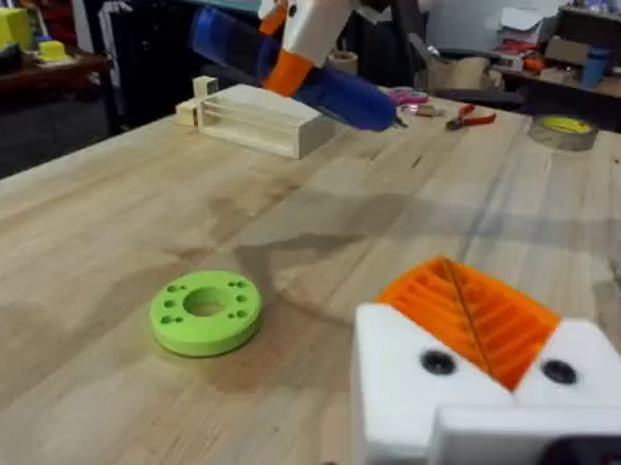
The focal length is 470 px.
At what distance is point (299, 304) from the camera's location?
16.60 inches

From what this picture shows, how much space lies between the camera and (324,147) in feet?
2.377

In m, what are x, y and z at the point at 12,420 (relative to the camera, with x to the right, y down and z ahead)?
(-0.195, 0.124, 0.318)

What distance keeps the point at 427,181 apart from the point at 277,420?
0.415 meters

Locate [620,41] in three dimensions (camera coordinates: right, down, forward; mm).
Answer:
(1341, -826, 1981)

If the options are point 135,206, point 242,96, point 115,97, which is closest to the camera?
point 135,206

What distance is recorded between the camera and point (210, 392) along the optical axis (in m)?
0.340

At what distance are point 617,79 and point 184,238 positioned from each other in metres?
2.187

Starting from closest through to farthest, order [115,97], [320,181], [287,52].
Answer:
[287,52], [320,181], [115,97]

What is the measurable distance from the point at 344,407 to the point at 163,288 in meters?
0.181

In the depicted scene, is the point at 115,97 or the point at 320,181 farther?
the point at 115,97

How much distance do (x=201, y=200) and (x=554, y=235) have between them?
417mm

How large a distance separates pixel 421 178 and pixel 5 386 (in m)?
0.510

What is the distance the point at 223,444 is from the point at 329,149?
0.499 meters

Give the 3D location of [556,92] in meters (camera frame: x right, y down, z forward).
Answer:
(1.059, -0.603, 1.979)

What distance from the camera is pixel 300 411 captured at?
0.328m

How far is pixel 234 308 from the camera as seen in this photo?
385 millimetres

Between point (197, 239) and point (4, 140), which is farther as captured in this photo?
point (4, 140)

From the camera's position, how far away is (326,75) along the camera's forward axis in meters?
0.378

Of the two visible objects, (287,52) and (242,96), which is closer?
(287,52)

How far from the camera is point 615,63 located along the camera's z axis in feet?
6.648

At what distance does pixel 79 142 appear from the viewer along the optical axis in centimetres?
288.4

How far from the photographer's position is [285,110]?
0.709 meters
